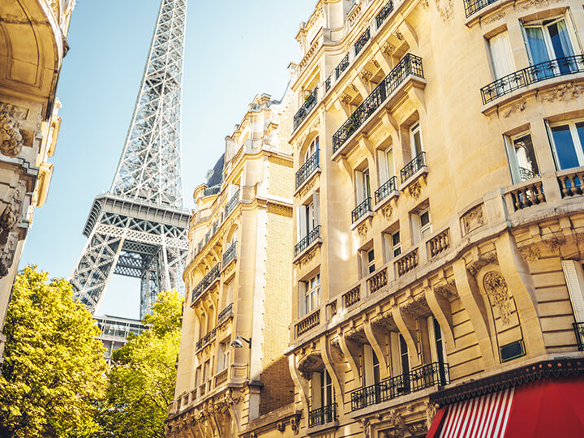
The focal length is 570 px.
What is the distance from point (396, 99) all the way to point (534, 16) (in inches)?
197

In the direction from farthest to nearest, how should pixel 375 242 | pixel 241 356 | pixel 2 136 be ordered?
pixel 241 356
pixel 375 242
pixel 2 136

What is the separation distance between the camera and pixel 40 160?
24.9 meters

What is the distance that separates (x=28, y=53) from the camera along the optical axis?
1143cm

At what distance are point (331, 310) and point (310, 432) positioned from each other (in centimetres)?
428

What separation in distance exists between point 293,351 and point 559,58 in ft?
43.2

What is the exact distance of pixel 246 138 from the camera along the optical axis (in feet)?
127

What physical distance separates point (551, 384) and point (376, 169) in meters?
10.6

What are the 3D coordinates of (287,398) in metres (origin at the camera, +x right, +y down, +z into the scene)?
(-0.22, 8.87, 28.08)

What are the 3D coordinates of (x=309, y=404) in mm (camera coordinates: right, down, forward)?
(642, 6830, 20962)

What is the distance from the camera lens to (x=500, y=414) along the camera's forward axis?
12.0m

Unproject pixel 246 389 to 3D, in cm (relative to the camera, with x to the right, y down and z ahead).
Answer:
(-224, 835, 2779)

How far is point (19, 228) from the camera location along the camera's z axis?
1873 centimetres

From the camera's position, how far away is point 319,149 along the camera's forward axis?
82.0ft

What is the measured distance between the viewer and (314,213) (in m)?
24.0

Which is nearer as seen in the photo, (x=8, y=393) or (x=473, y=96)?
(x=473, y=96)

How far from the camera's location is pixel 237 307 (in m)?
30.4

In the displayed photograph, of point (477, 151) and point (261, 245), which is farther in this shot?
point (261, 245)

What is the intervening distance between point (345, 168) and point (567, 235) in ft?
35.6

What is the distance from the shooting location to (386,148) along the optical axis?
20.8 metres

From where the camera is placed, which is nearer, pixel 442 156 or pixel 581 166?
pixel 581 166

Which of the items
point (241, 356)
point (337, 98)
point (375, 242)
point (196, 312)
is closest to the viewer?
point (375, 242)

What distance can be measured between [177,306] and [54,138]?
24287 mm
